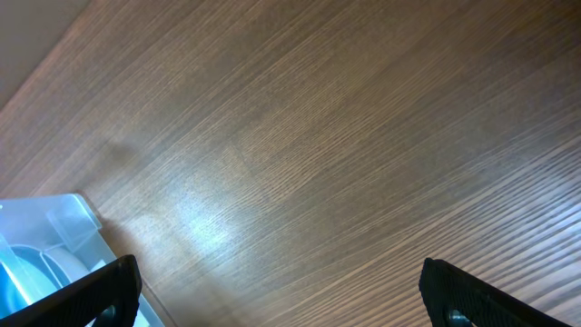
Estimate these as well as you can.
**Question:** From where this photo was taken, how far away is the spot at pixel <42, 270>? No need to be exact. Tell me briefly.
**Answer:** 34 cm.

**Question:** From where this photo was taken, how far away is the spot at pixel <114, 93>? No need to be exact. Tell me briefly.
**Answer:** 42 cm.

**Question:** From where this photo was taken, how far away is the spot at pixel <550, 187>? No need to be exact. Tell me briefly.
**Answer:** 30 cm.

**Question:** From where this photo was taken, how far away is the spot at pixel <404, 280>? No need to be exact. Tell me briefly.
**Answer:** 34 cm.

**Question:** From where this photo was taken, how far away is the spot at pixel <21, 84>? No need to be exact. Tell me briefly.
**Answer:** 46 cm.

